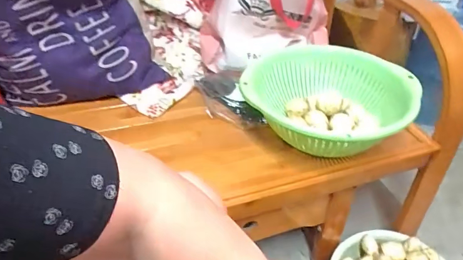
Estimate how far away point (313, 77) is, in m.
0.580
